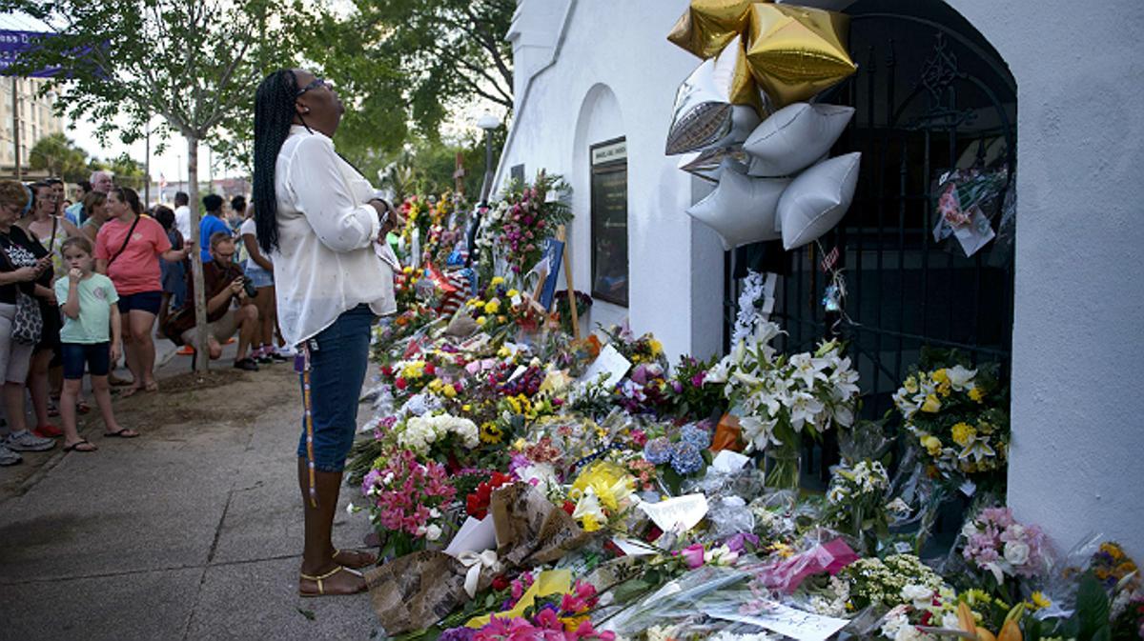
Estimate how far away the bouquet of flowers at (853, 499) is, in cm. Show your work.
Edge pixels: (868, 458), (868, 549)
Actual span ≈ 33.3 cm
Apparent span = 549 − 458 = 91 px
Focal length ≈ 870 px
Depth = focal length × actual span ÷ apparent span = 870 × 33.3 ÷ 91 = 318.4 cm
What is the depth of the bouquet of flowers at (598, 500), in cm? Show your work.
Edge pixels: (601, 459), (601, 530)
Actual span ≈ 27.3 cm
Apparent span = 530 − 459 = 71 px
Depth = focal length × actual span ÷ apparent span = 870 × 27.3 ÷ 71 = 334.5 cm
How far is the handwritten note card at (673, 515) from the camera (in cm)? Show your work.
Edge pixels: (637, 507), (706, 498)
Actual span ≈ 27.2 cm
Apparent span = √((706 − 637)² + (507 − 498)²) = 70 px
Depth = focal length × actual span ÷ apparent span = 870 × 27.2 ÷ 70 = 338.1 cm
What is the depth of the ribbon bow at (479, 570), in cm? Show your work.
Edge pixels: (471, 551), (471, 598)
Actual span ≈ 17.2 cm
Apparent span = 598 − 551 = 47 px
Depth = focal length × actual span ÷ apparent span = 870 × 17.2 ÷ 47 = 318.4 cm
